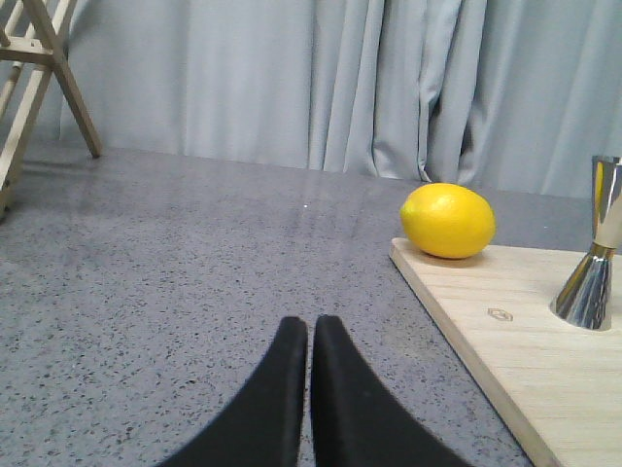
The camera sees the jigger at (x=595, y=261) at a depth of 0.337 meters.
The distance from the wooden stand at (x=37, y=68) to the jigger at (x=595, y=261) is 0.518 meters.
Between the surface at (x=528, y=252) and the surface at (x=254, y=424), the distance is 0.459 meters.
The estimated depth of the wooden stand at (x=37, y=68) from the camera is 0.476 meters.
